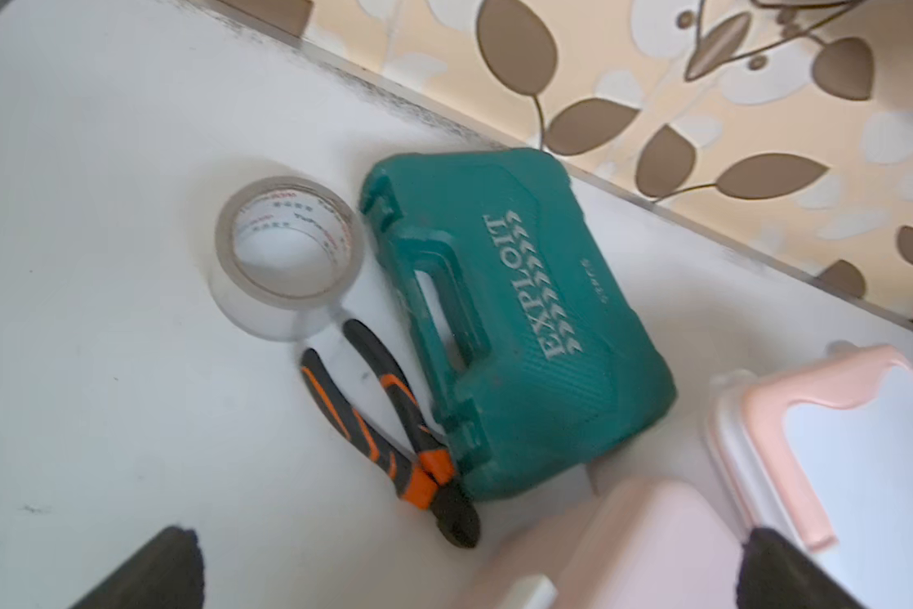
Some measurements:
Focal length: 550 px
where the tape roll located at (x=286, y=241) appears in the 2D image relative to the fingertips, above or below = above
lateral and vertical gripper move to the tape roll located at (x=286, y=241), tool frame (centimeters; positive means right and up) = [-13.8, -9.4]
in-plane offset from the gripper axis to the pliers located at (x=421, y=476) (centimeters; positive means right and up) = [-3.1, -19.2]
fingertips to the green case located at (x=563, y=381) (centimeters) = 30.0
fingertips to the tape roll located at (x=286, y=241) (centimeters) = 34.6
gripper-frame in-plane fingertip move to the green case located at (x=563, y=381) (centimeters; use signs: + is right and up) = [6.5, -16.6]
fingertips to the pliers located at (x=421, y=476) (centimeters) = 26.8
